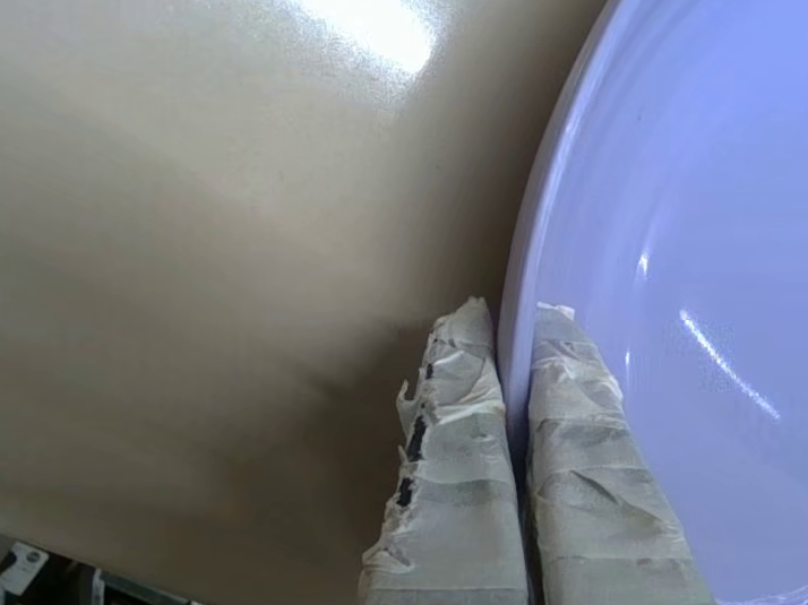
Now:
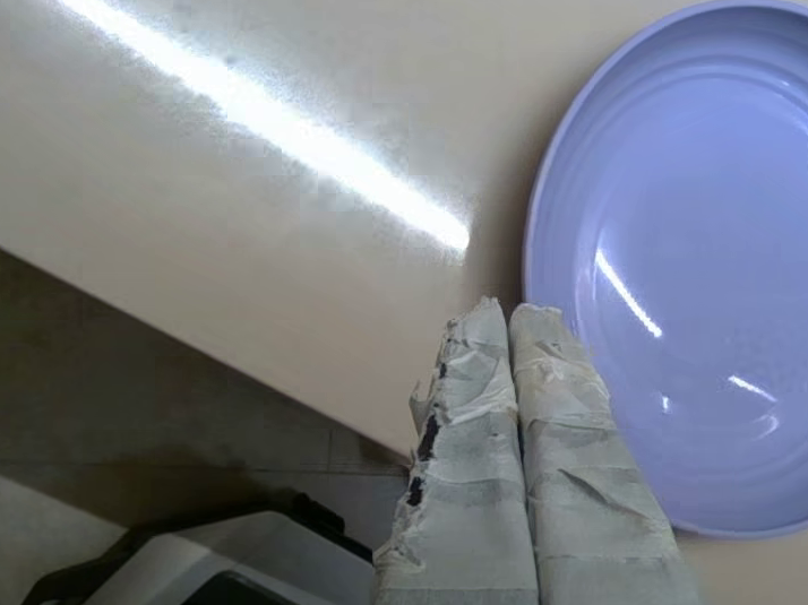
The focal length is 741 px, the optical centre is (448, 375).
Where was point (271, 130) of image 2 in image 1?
out of view
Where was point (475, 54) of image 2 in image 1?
out of view
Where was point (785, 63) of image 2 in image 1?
out of view
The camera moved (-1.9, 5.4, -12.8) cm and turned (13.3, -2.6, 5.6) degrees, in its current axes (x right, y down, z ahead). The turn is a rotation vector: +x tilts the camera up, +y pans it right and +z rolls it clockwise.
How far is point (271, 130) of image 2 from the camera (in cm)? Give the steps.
Same point in image 1: out of view, so can't triangulate
Depth by eye: about 23.5 cm
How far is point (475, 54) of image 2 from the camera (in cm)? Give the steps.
Same point in image 1: out of view, so can't triangulate
Depth by eye: about 25.4 cm
